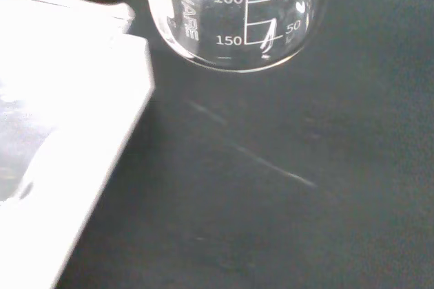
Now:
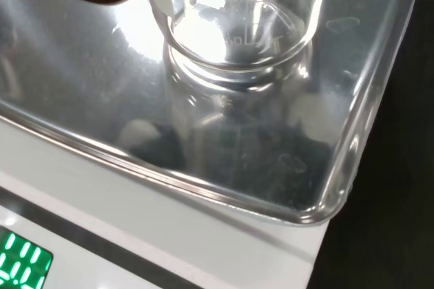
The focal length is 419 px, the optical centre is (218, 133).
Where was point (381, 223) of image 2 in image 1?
[131, 220]
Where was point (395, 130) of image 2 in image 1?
[151, 153]
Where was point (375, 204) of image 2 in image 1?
[128, 207]
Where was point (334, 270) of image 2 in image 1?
[90, 258]
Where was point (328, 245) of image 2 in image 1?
[88, 241]
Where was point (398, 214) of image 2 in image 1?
[144, 212]
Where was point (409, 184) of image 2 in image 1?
[156, 190]
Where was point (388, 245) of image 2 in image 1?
[134, 235]
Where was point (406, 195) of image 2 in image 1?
[152, 198]
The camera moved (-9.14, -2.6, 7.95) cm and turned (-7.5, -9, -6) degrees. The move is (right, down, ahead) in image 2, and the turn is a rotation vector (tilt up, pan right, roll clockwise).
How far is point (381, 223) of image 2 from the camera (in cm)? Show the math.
In image 1: (131, 220)
Lens distortion: small
Without the rotation = (131, 220) rotated by (7.5, 9, 6) degrees = (193, 157)
Shift in x = 193 − 381 = -188 px
Pixels from centre = 193 − 218 = -25 px
Depth = (focal length × move right − pixels from centre × move ahead) ÷ shift = (419 × (-9.14) − (-25) × 7.95) ÷ (-188) = (-3829.66 − (-198.75)) ÷ (-188) = -3630.91 ÷ (-188) = 19.3 cm
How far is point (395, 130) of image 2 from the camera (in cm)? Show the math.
In image 1: (151, 153)
Lens distortion: small
Without the rotation = (151, 153) rotated by (7.5, 9, 6) degrees = (218, 95)
Shift in x = 218 − 395 = -177 px
Pixels from centre = 218 − 218 = 0 px
Depth = (focal length × move right − pixels from centre × move ahead) ÷ shift = (419 × (-9.14) − 0 × 7.95) ÷ (-177) = (-3829.66 − 0) ÷ (-177) = -3829.66 ÷ (-177) = 21.6 cm
